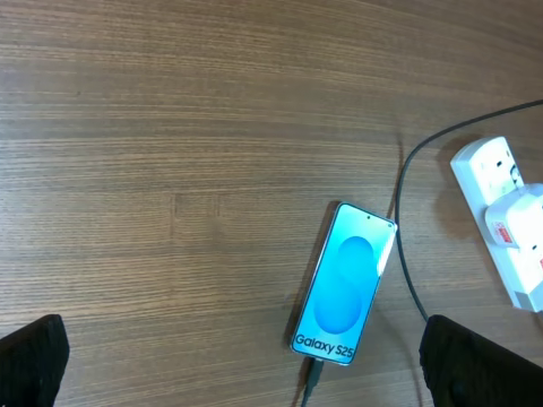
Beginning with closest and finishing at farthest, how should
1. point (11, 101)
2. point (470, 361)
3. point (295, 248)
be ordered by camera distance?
point (470, 361)
point (11, 101)
point (295, 248)

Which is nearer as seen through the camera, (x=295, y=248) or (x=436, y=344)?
(x=436, y=344)

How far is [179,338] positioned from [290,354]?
0.106m

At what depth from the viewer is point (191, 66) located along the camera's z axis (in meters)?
0.301

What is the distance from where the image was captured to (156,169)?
0.962 feet

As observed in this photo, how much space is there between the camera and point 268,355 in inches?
13.22

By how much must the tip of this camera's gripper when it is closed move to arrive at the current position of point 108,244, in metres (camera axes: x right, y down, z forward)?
(-0.122, -0.002, 0.187)

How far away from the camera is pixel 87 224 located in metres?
0.275

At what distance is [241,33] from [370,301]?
0.905ft

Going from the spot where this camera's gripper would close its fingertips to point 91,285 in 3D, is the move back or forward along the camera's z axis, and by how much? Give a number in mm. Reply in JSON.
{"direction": "forward", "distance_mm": 183}

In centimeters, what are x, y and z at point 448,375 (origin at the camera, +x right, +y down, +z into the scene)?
(4.1, 4.0, 8.7)

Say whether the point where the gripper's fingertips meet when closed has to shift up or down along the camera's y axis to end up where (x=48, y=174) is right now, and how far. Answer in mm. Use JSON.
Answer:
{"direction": "up", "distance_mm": 56}

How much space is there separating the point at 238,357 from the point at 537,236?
31.6 centimetres

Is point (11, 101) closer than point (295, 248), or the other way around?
point (11, 101)

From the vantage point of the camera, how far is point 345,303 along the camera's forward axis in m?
0.353

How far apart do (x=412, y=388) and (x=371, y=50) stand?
354mm

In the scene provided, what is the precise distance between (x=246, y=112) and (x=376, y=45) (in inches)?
6.06

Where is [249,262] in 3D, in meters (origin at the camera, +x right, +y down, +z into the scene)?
(-0.020, 0.053, 0.326)

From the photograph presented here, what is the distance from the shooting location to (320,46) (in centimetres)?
34.5

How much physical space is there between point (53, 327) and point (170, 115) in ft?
0.776

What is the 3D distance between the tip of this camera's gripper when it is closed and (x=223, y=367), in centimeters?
25.4

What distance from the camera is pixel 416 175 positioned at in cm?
39.1

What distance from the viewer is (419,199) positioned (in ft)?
1.289

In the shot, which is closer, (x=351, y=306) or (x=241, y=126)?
(x=241, y=126)

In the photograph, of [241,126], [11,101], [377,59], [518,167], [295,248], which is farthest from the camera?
[518,167]

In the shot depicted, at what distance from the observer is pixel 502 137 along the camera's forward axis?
0.400 m

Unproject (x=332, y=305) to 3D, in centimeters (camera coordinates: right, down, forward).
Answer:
(5.6, 9.6, 34.8)
